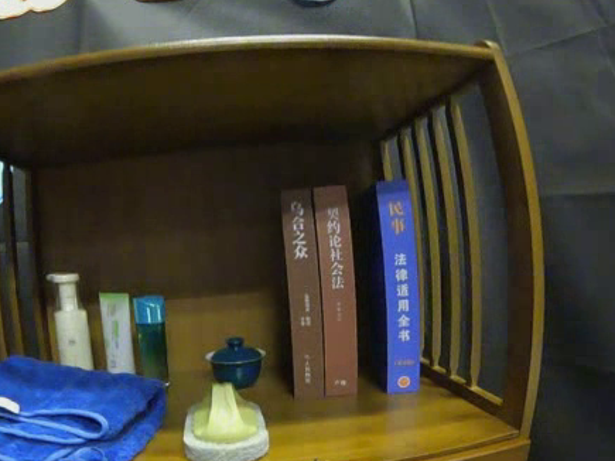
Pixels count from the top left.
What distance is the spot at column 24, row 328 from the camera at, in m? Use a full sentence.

The spot at column 24, row 328 is at a depth of 0.502 m.

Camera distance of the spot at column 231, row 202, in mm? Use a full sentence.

The camera is separated from the spot at column 231, row 202 by 650 mm.

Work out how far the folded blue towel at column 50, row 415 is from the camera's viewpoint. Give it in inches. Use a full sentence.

The z-distance from the camera to the folded blue towel at column 50, row 415 is 11.9 in.

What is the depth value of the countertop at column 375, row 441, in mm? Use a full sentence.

From the viewpoint of this photo, the countertop at column 375, row 441 is 361 mm away.

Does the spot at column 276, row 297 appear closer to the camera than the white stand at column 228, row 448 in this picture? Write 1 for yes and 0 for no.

0

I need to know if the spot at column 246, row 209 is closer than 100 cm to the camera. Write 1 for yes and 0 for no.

1

